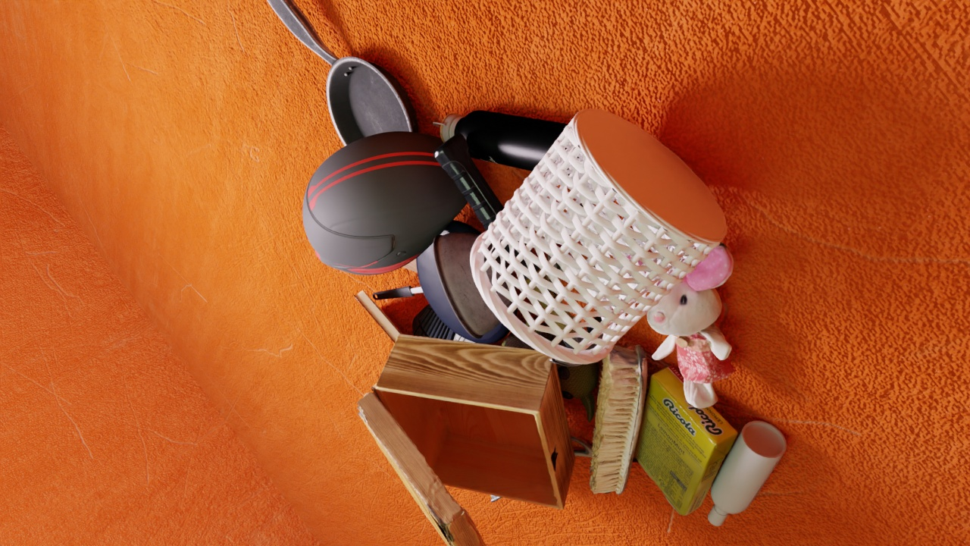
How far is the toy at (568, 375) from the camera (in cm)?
101.1
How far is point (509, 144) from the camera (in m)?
0.82
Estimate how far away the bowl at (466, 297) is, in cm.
89.8
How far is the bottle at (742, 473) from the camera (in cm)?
88.5
